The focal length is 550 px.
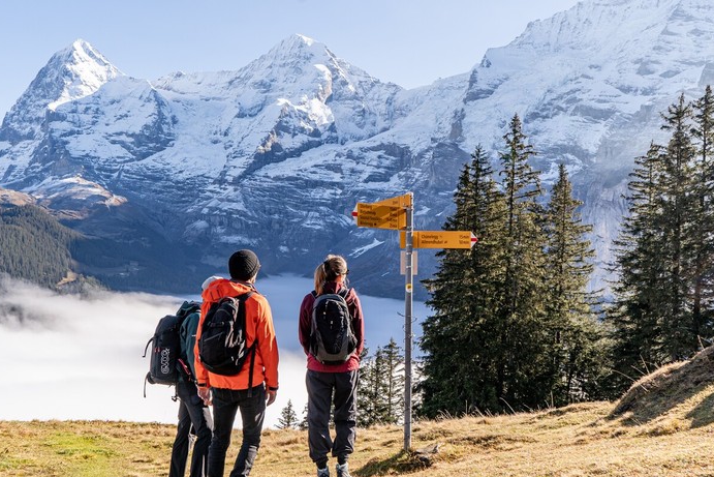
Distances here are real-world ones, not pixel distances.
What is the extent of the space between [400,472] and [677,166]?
83.3 ft

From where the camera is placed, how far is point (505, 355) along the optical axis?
24974 mm

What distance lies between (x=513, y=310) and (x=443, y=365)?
4.06 metres

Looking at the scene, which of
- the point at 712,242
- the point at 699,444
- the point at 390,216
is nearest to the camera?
the point at 699,444

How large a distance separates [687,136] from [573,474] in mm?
27009

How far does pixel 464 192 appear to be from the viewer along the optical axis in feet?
85.2

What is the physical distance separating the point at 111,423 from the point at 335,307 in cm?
1777

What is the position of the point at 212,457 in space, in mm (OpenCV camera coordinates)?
(-1731, 2623, 6598)

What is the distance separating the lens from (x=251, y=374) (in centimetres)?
631

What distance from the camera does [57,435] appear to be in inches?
709

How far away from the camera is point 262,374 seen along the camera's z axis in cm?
643

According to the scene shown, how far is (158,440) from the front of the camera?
18.1m

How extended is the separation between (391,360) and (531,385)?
26.3m

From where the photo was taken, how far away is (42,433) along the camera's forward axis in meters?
18.2

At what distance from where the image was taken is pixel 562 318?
1082 inches

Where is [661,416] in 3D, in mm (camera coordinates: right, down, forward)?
(4991, 2912, 9009)

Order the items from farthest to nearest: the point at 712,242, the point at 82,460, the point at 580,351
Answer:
1. the point at 580,351
2. the point at 712,242
3. the point at 82,460

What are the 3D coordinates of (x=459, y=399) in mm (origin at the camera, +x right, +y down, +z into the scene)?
(4642, 7319, 24975)

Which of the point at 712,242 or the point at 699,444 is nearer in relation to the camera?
the point at 699,444

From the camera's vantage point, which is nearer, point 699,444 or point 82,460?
point 699,444

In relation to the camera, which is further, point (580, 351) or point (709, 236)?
point (580, 351)

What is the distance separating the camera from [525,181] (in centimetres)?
2690

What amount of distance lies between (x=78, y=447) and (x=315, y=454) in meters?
11.9
